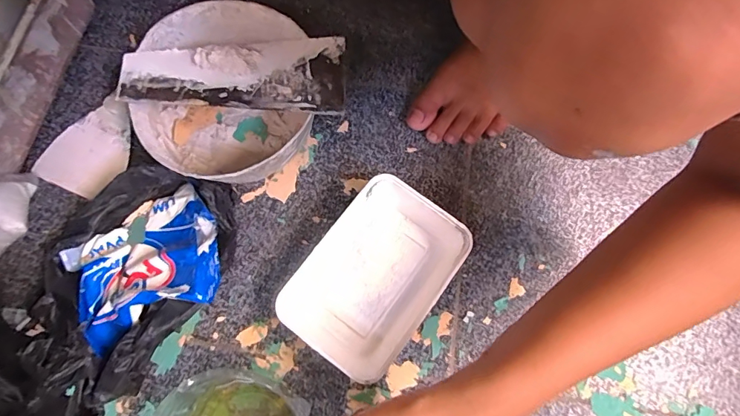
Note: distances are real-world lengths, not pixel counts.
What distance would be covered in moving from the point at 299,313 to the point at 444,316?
14.3 centimetres

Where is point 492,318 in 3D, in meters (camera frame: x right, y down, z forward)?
(0.121, 0.109, 0.424)

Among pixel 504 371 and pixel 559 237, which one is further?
pixel 559 237

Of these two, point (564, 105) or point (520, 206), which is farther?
point (520, 206)

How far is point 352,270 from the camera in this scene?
16.37 inches

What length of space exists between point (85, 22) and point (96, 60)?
44 mm

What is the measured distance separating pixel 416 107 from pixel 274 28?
0.556 feet

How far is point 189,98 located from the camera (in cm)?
40.0

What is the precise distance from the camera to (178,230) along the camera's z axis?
407mm

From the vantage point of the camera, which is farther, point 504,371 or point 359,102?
point 359,102

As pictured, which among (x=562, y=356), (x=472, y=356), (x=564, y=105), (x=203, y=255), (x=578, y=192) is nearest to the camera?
(x=564, y=105)

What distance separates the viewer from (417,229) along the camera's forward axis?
0.443 m

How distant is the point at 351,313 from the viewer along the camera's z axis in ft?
1.381

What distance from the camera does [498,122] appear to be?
1.529 feet

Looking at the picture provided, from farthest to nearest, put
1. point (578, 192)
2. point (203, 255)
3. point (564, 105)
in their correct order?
point (578, 192) → point (203, 255) → point (564, 105)

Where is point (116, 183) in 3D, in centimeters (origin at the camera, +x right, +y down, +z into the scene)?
(-23.8, -2.3, 40.2)

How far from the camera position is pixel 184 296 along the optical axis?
36.3cm

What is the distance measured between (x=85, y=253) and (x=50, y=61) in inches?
8.32

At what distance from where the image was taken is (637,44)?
116 mm

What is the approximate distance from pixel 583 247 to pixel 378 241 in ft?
0.700

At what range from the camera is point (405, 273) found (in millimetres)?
431

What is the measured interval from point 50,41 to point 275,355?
0.399 meters

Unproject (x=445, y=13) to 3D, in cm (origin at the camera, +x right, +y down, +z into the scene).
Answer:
(8.9, -23.1, 50.6)
